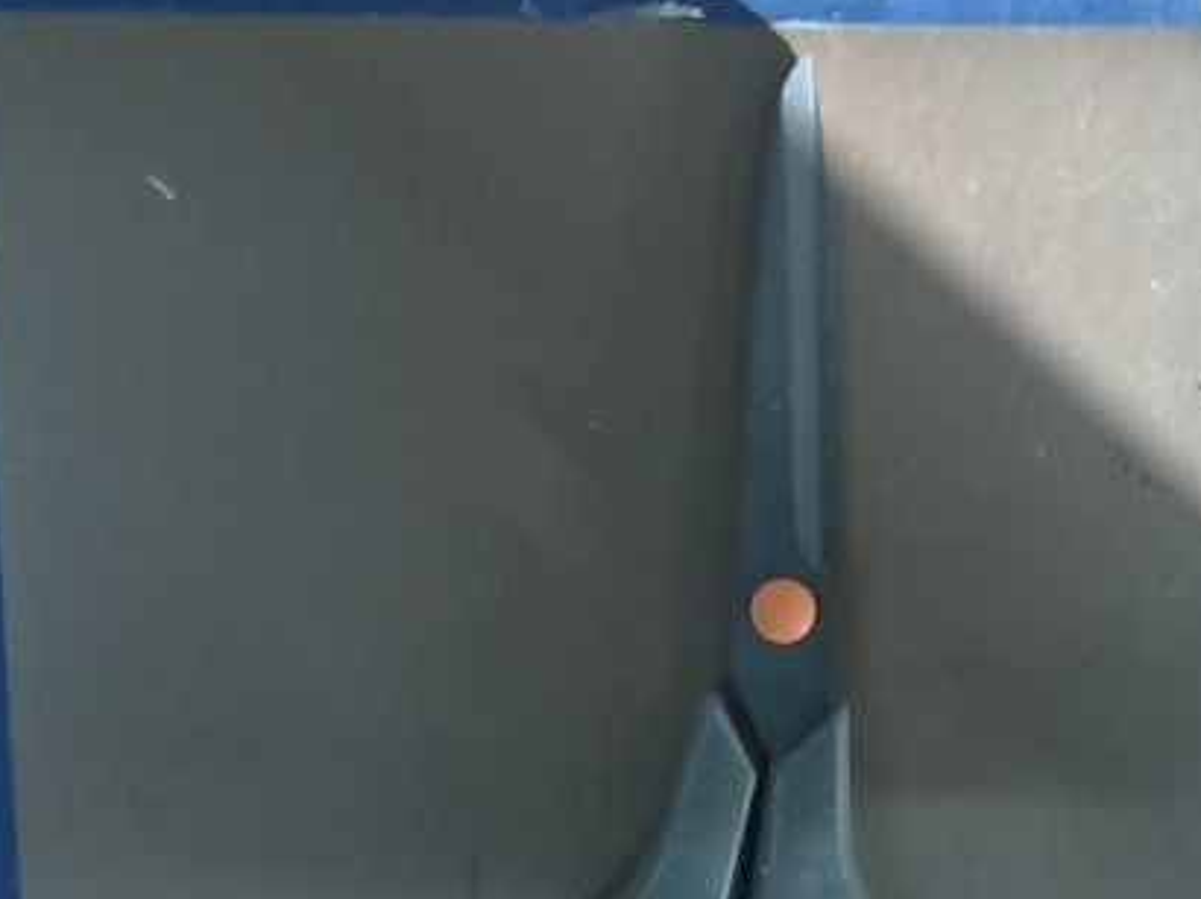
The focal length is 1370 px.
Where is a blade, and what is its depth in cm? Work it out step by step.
Pixel: (783, 677)
Edge pixels: (780, 754), (799, 63)
Size in the image = √((799 − 780)² + (754 − 63)²) = 691 px
True size ≈ 10.4 cm
Distance from the camera = focal length × true size ÷ size in the image = 1370 × 10.4 ÷ 691 = 20.6 cm
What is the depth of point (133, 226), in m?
0.217
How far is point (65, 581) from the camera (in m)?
0.230
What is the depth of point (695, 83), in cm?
20.4
